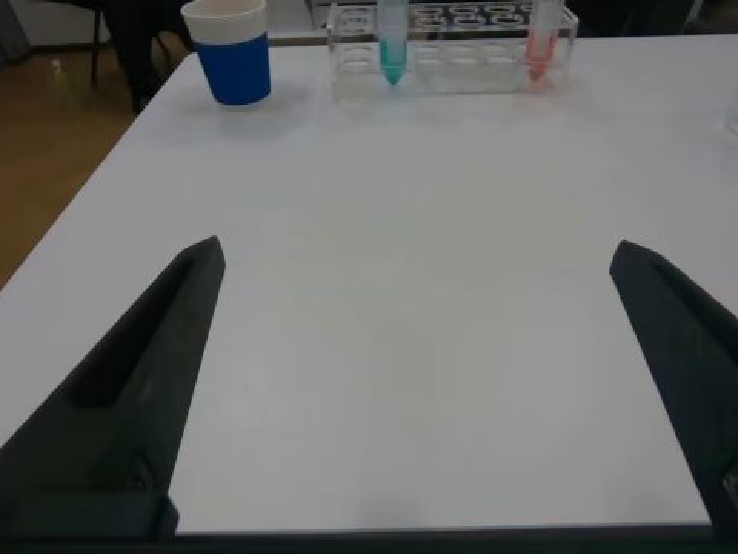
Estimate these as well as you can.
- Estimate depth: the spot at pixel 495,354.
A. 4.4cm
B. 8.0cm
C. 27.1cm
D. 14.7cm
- C
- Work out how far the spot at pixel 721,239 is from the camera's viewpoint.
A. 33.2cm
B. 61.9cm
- A
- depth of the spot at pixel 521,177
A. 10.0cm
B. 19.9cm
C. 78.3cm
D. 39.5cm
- D
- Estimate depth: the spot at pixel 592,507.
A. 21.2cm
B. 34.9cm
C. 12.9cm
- A
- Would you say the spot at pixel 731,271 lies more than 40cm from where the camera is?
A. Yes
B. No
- B
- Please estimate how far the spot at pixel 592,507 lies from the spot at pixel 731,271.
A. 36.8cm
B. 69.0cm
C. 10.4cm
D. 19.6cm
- D
